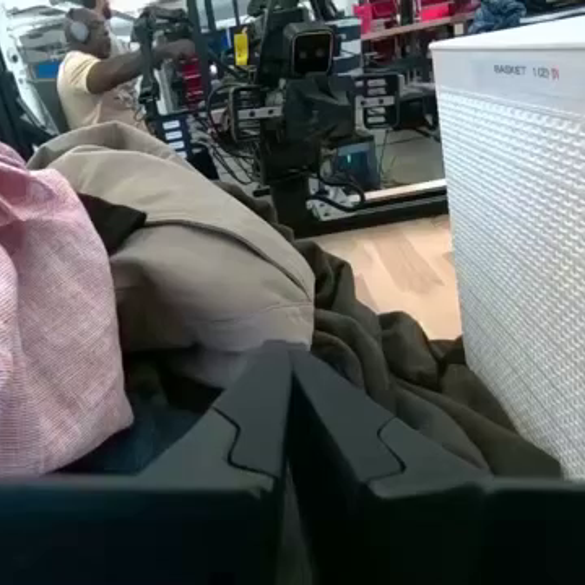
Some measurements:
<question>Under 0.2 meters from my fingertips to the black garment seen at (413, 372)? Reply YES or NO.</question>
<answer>NO</answer>
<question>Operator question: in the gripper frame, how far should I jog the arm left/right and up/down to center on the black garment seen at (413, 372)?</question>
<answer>0.108 meters right, 0.113 meters down</answer>
